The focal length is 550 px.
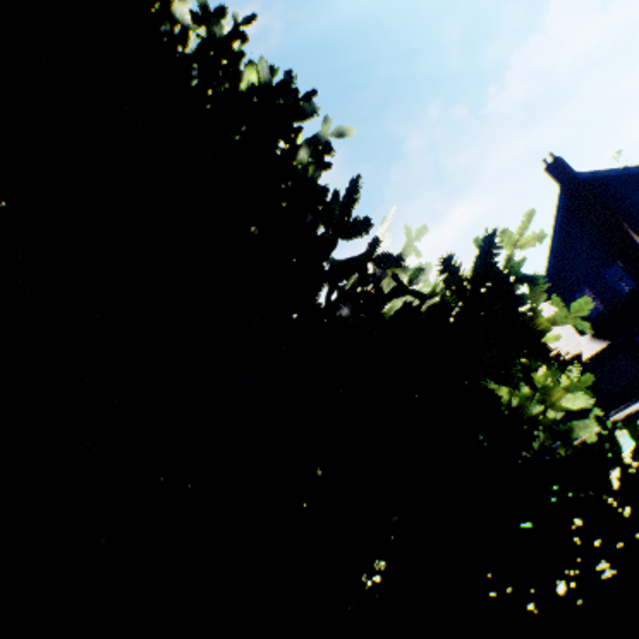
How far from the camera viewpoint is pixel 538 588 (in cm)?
320

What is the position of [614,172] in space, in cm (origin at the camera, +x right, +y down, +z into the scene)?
(1481, -741, 2657)

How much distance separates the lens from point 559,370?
2211mm

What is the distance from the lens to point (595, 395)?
98.3ft

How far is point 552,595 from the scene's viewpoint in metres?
2.97

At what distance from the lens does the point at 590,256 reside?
1128 inches

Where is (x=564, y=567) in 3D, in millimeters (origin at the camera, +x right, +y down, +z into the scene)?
(1348, 1341, 3026)

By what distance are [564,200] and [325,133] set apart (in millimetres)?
28219

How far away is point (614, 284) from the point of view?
1105 inches

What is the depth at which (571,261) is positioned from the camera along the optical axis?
96.5 feet

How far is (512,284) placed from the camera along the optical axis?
330cm

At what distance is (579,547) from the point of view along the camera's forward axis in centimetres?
304

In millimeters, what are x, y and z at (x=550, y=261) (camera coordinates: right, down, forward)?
(12909, -3277, 29849)

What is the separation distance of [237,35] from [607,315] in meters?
29.1
